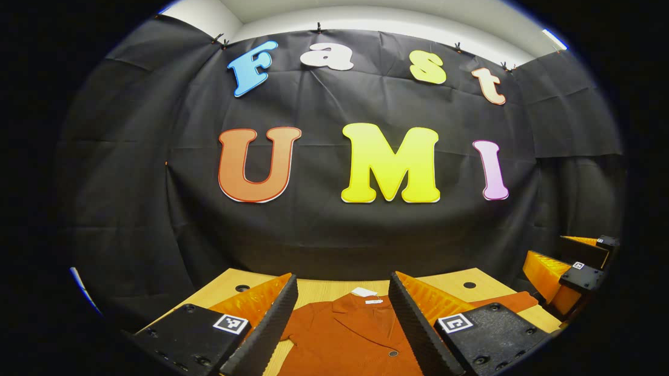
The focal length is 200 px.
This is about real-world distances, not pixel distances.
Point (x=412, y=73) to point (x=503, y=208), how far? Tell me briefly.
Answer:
Just about 79.6 centimetres.
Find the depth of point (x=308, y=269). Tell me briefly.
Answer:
Estimated at 64.7 centimetres.
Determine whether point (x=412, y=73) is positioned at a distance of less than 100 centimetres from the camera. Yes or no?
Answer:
yes
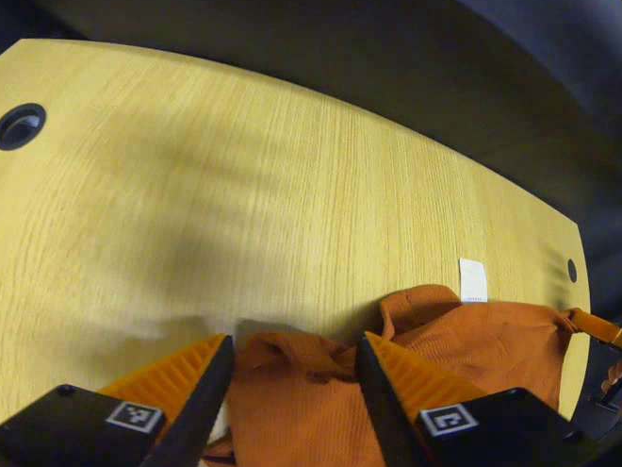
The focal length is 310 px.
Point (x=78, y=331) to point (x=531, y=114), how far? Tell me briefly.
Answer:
Just about 53.7 centimetres.
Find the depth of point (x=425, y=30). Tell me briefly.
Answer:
Estimated at 21.4 centimetres.
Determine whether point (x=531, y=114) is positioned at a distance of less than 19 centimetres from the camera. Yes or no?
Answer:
no
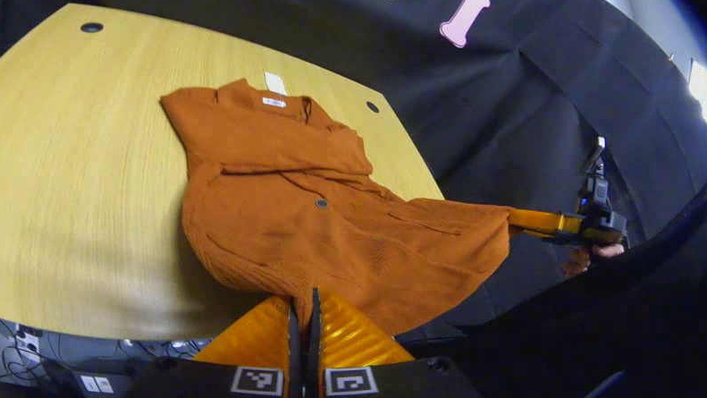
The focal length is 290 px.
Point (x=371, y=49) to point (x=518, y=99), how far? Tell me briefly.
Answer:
Just about 70.6 centimetres.
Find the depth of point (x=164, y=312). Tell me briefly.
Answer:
Estimated at 23.0 centimetres.
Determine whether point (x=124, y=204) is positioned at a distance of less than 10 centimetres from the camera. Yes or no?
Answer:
no
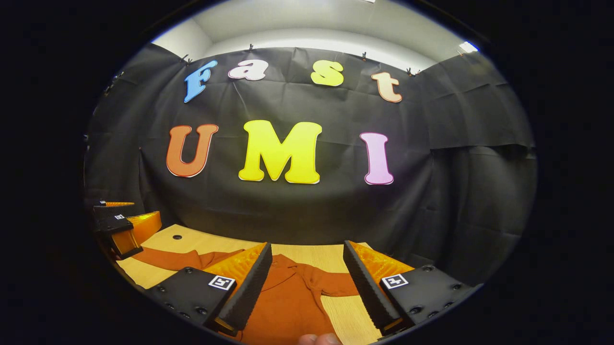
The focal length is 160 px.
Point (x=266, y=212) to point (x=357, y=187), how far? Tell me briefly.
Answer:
Just about 43.7 centimetres.
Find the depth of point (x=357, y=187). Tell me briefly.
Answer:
Estimated at 70.0 centimetres.
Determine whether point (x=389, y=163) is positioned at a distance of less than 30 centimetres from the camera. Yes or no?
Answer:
no
